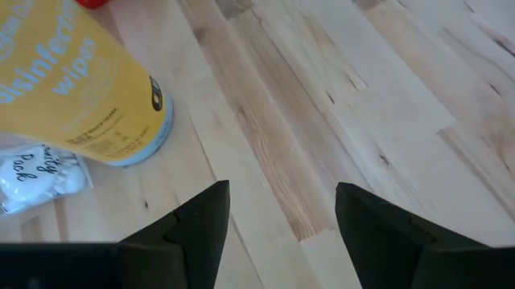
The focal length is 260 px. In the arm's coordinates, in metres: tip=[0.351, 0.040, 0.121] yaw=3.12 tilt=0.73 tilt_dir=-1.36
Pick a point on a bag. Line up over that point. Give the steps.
Bag: at (40, 173)
Spot straight below the gripper: (299, 216)
Gap right in the image ≈ -0.259 m
Gap up in the image ≈ 0.042 m
Image right, in the arm's axes = (cos(yaw), sin(yaw)) = (cos(3.12), sin(3.12)) = (-1.000, 0.022)
Image up, in the arm's axes = (-sin(yaw), cos(yaw)) = (-0.022, -1.000)
Move = gap right * image right + gap up * image up = -0.259 * (-1.000, 0.022) + 0.042 * (-0.022, -1.000) = (0.258, -0.048) m
Goal = tip + move = (0.351, 0.040) + (0.258, -0.048) = (0.609, -0.008) m
Length of the move = sqrt(0.258^2 + (-0.048)^2) = 0.262 m
Lined up already (within 0.02 m)? 0.262 >= 0.02, so no
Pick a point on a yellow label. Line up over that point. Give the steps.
Yellow label: at (88, 80)
Spot straight below the gripper: (299, 216)
Gap right in the image ≈ -0.135 m
Gap up in the image ≈ 0.084 m
Image right, in the arm's axes = (cos(yaw), sin(yaw)) = (cos(3.12), sin(3.12)) = (-1.000, 0.022)
Image up, in the arm's axes = (-sin(yaw), cos(yaw)) = (-0.022, -1.000)
Move = gap right * image right + gap up * image up = -0.135 * (-1.000, 0.022) + 0.084 * (-0.022, -1.000) = (0.133, -0.087) m
Goal = tip + move = (0.351, 0.040) + (0.133, -0.087) = (0.484, -0.047) m
Length of the move = sqrt(0.133^2 + (-0.087)^2) = 0.159 m
Lined up already (within 0.02 m)? 0.159 >= 0.02, so no
